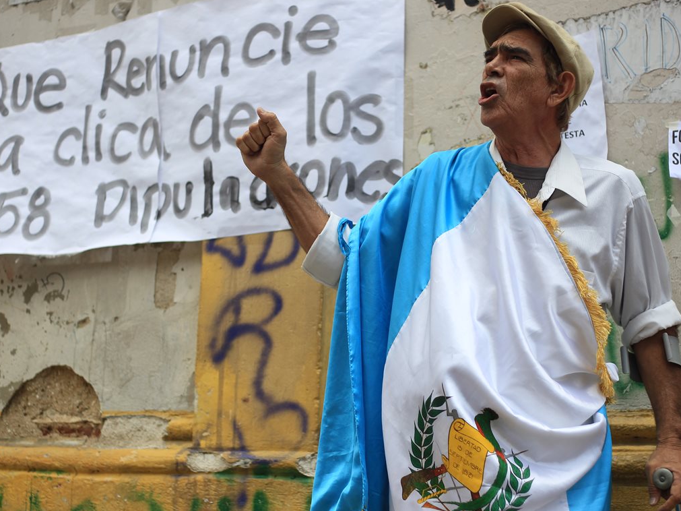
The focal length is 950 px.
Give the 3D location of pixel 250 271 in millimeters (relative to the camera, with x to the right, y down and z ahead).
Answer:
(-359, 63, 3802)

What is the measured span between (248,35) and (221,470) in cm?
181

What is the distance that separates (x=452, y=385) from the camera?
7.54 ft

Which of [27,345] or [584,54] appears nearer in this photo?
[584,54]

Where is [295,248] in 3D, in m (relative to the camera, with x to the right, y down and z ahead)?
(-0.18, -0.03, 3.75)

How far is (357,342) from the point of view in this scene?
255 centimetres

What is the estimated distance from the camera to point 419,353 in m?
2.41

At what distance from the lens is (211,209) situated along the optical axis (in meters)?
3.91

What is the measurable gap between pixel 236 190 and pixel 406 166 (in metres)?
0.72

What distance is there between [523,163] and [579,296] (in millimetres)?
487

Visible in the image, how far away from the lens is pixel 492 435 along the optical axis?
2.28 m

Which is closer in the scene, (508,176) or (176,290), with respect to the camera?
(508,176)

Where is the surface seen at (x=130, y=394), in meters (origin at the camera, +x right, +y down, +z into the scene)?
(-0.89, 0.59, 4.03)

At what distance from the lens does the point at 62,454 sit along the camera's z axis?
3966 mm

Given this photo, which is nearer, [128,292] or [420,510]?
[420,510]

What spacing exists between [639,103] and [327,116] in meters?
1.18

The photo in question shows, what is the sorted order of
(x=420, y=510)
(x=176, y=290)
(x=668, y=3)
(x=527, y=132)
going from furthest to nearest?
(x=176, y=290)
(x=668, y=3)
(x=527, y=132)
(x=420, y=510)

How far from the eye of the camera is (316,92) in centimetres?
384

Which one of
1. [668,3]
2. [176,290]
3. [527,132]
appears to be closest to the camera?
[527,132]

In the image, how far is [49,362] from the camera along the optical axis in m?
4.22

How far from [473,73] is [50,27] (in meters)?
2.20

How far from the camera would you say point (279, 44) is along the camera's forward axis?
3.96m

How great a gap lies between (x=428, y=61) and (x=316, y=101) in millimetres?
474
